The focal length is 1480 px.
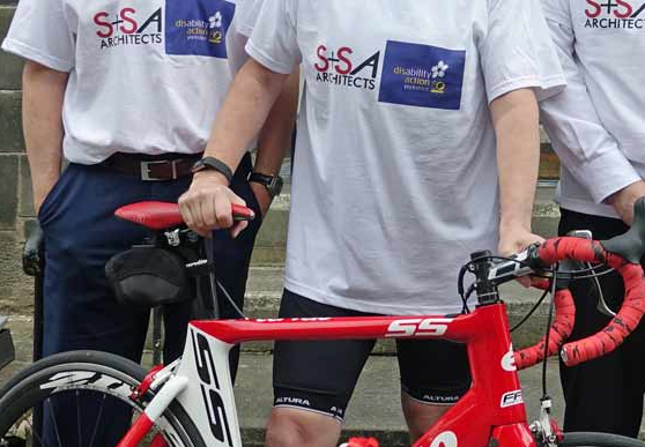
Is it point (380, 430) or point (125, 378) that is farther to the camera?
point (380, 430)

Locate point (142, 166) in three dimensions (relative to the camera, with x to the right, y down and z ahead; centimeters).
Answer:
(-39, -12, 325)

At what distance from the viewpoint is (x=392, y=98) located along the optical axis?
116 inches

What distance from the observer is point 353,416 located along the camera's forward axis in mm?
4300

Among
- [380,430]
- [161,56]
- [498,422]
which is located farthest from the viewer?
[380,430]

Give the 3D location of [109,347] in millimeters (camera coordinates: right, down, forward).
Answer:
(-469, 271, 3335)

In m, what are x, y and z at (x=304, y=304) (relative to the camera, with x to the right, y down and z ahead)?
(-0.04, 0.17, 3.08)

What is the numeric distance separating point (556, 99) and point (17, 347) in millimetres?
2942

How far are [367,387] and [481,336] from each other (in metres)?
1.94

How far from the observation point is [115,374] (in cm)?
310

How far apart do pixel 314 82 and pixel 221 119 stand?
8.9 inches

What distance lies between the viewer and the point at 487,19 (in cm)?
293

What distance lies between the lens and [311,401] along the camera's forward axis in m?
2.98

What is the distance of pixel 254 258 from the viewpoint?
5768 millimetres

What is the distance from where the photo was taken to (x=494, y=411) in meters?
2.66

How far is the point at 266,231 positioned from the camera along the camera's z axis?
225 inches

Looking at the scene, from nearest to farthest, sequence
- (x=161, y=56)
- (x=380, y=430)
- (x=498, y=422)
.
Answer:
(x=498, y=422), (x=161, y=56), (x=380, y=430)

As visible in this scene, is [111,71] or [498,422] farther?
[111,71]

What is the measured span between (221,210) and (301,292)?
26cm

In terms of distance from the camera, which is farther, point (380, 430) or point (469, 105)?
point (380, 430)

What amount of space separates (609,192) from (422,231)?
0.39 metres

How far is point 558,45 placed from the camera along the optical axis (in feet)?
10.2

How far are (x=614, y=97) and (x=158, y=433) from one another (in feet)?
3.79
